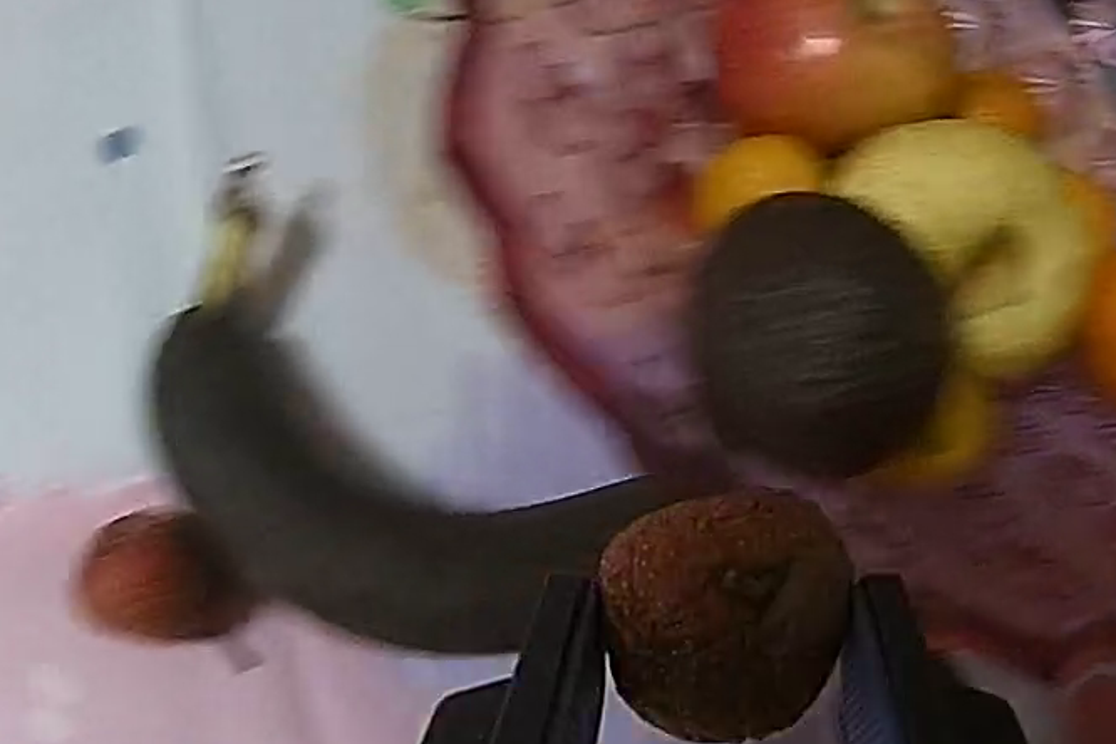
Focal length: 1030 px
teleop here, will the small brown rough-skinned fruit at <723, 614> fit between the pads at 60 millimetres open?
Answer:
Yes.
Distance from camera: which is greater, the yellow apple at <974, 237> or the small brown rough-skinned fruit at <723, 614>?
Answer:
The yellow apple.
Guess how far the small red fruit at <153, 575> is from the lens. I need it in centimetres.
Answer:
About 18.5 centimetres.
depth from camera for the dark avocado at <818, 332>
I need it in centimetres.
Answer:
About 18.8 centimetres.
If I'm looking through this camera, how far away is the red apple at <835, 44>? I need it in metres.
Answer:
About 0.260 metres.
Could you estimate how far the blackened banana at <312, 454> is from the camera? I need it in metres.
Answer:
About 0.212 metres.
